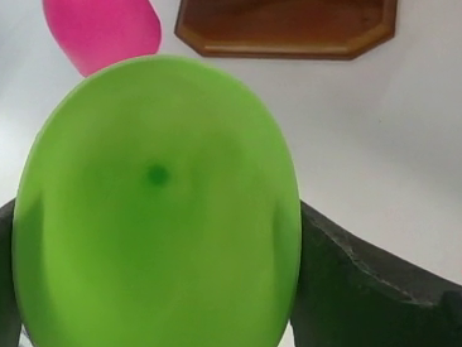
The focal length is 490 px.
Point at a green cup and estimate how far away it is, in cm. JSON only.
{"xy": [158, 208], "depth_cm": 11.6}
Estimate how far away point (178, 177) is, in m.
0.12
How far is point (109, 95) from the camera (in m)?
0.12
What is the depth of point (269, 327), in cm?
11.6
